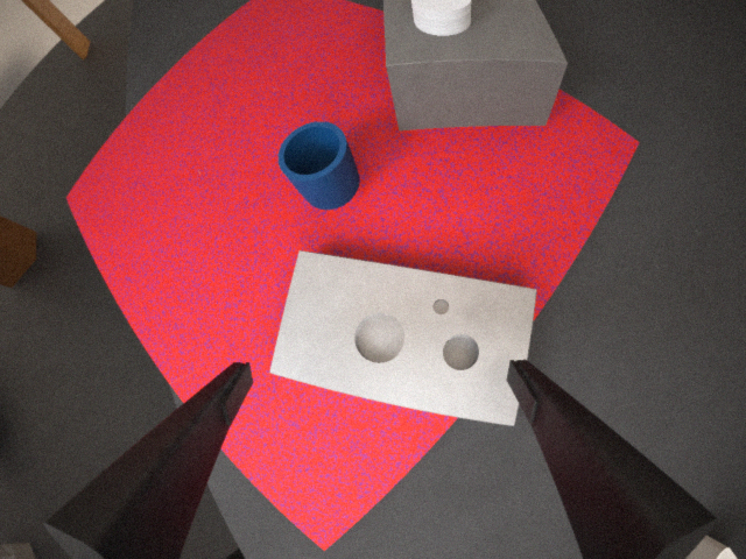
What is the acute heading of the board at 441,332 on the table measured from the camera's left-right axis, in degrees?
About 12°
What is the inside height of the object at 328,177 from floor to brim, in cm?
About 3 centimeters
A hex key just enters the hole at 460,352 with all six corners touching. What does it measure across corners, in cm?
About 2 centimeters
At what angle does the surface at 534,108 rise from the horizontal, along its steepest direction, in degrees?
About 90°
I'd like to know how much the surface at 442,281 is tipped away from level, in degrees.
About 0°
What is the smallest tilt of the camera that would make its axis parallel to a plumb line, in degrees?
About 17°
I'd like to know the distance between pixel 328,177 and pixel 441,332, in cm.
About 10 centimeters
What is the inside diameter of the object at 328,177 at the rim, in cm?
About 3 centimeters
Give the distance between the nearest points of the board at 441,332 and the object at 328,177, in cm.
About 3 centimeters
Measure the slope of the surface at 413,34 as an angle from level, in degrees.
About 1°
